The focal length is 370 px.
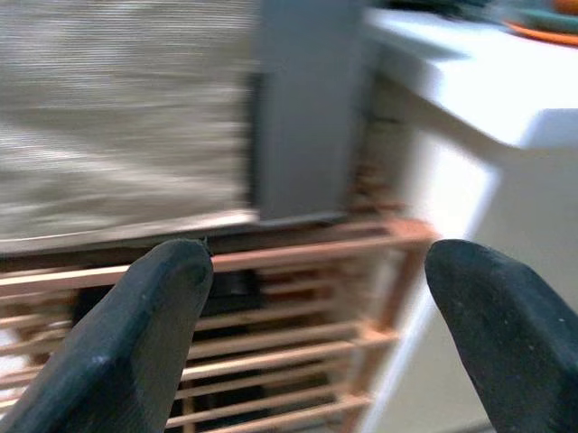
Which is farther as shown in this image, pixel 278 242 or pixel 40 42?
pixel 278 242

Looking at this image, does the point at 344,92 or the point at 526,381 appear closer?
the point at 526,381

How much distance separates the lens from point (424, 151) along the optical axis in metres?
0.381

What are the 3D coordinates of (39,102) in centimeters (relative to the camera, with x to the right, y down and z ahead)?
(-16.0, -7.3, 23.4)

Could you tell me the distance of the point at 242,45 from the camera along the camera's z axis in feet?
0.820

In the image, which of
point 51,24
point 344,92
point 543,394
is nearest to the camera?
point 543,394

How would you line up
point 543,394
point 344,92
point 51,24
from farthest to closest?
point 344,92 → point 51,24 → point 543,394

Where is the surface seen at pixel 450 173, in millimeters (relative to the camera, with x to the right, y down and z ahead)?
(153, -42, 353)

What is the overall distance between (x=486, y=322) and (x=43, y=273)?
0.350 m

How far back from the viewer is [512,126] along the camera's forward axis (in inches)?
10.85

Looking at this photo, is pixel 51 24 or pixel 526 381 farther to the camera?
pixel 51 24

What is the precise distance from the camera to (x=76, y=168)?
0.870ft

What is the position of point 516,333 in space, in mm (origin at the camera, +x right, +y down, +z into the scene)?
(42, 22, 68)

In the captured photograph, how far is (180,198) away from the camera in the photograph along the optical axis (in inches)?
11.95

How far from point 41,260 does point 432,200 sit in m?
0.369

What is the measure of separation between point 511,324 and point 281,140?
256 mm

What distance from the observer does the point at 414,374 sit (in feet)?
1.910

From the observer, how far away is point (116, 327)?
0.060 metres

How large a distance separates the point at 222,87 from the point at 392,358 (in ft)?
1.493

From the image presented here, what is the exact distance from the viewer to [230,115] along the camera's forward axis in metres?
0.277

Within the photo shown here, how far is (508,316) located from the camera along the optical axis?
6.9 cm

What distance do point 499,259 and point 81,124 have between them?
0.860 feet

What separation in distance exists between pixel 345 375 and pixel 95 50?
1.916ft
